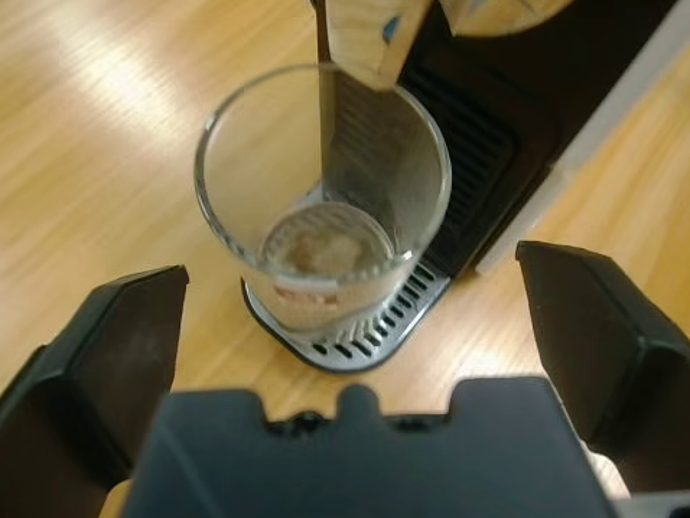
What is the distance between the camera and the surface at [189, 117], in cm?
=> 26.5 centimeters
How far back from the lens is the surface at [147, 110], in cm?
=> 26.6 centimeters
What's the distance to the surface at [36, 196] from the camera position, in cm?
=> 23.6 centimeters
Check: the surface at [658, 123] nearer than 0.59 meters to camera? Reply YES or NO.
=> YES
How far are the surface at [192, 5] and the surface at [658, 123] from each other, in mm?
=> 318 millimeters
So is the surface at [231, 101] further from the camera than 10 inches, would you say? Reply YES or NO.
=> NO
